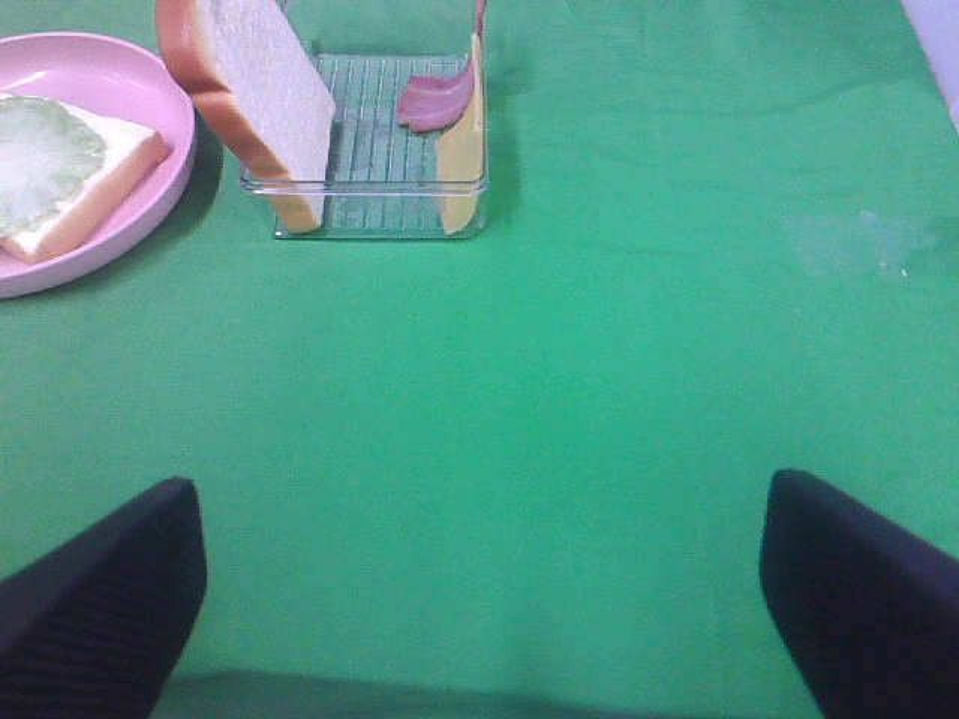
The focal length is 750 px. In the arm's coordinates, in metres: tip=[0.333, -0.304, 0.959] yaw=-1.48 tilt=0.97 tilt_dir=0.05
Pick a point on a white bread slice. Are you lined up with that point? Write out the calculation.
White bread slice: at (234, 53)
Spot straight below the gripper: (437, 718)
Error right in the picture ≈ -0.107 m
Error up in the picture ≈ 0.274 m
Picture right, in the arm's axes = (cos(yaw), sin(yaw)) = (cos(-1.48), sin(-1.48)) = (0.091, -0.996)
Picture up, in the arm's axes = (-sin(yaw), cos(yaw)) = (0.996, 0.091)
Move = error right · picture right + error up · picture up = -0.107 · (0.091, -0.996) + 0.274 · (0.996, 0.091) = (0.263, 0.132) m
Target = tip + move = (0.333, -0.304) + (0.263, 0.132) = (0.596, -0.172) m
Length of the move = √(0.263² + 0.132²) = 0.294 m
Lined up (within 0.02 m)? 0.294 ≥ 0.02, so no
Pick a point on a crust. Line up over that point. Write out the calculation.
Crust: at (185, 51)
Spot straight below the gripper: (437, 718)
Error right in the picture ≈ -0.122 m
Error up in the picture ≈ 0.253 m
Picture right, in the arm's axes = (cos(yaw), sin(yaw)) = (cos(-1.48), sin(-1.48)) = (0.091, -0.996)
Picture up, in the arm's axes = (-sin(yaw), cos(yaw)) = (0.996, 0.091)
Move = error right · picture right + error up · picture up = -0.122 · (0.091, -0.996) + 0.253 · (0.996, 0.091) = (0.241, 0.145) m
Target = tip + move = (0.333, -0.304) + (0.241, 0.145) = (0.574, -0.159) m
Length of the move = √(0.241² + 0.145²) = 0.281 m
Lined up already (within 0.02 m)? 0.281 ≥ 0.02, so no
